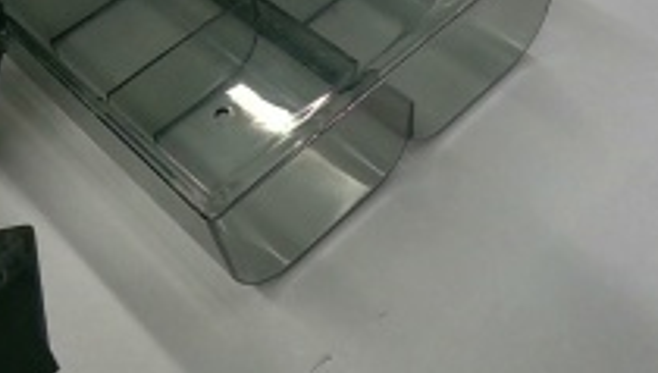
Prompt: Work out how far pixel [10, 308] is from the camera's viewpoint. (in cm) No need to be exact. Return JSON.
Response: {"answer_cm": 7}

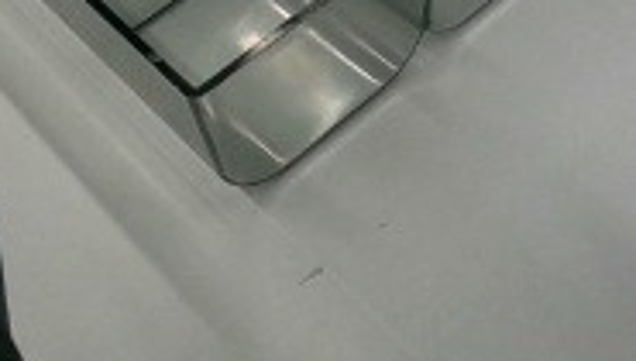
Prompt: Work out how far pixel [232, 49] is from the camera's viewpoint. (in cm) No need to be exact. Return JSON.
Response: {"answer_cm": 19}

